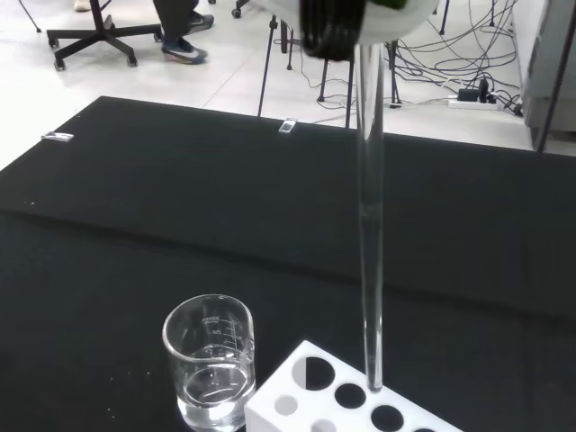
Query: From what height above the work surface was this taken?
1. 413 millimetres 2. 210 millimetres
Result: 1
